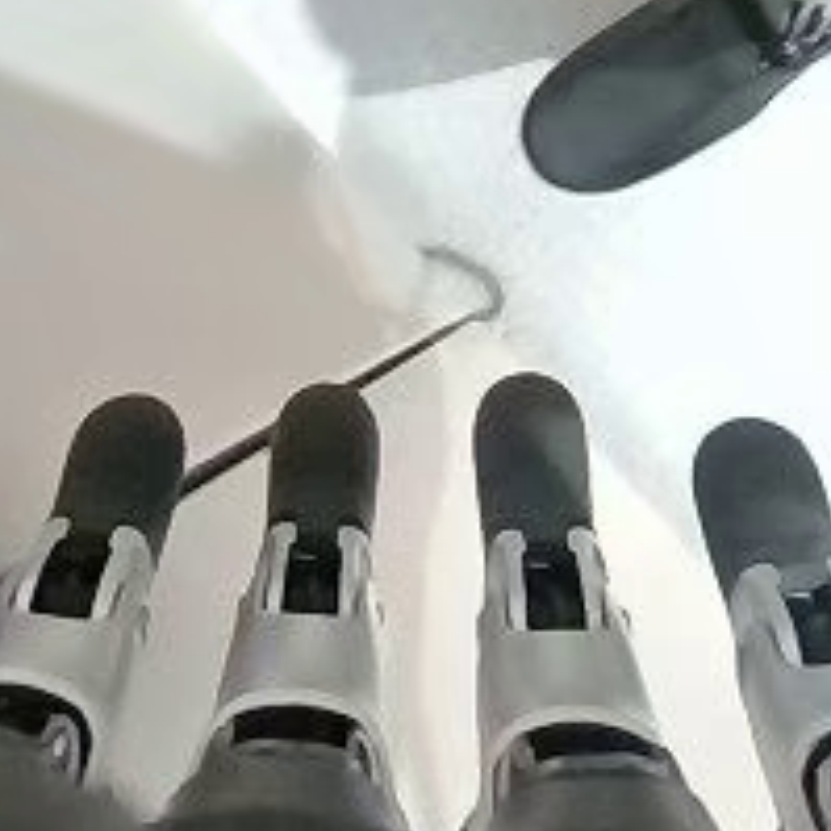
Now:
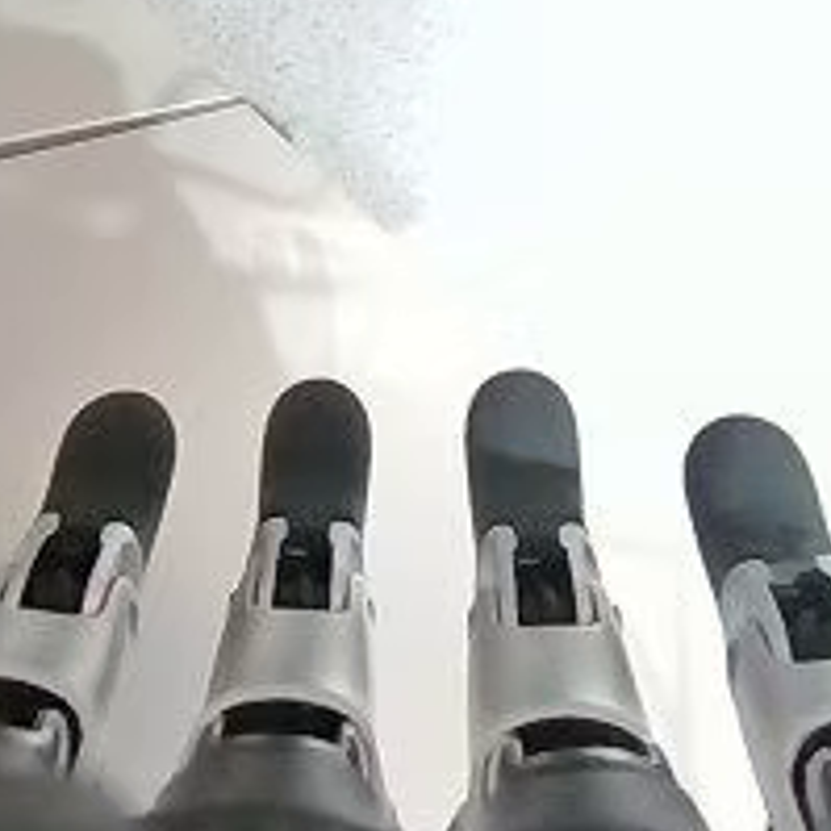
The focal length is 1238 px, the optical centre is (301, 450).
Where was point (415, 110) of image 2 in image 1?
[640, 333]
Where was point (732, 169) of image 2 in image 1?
out of view
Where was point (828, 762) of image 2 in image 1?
on the gripper
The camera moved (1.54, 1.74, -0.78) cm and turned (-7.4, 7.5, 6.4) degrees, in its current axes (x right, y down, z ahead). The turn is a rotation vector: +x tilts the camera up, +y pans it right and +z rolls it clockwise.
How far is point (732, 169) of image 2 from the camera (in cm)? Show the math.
Match in image 1: out of view, so can't triangulate
Depth by eye ≈ 54.9 cm
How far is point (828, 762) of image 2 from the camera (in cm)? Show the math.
Match in image 1: it moves with the camera, so can't triangulate
Depth by eye ≈ 8.3 cm
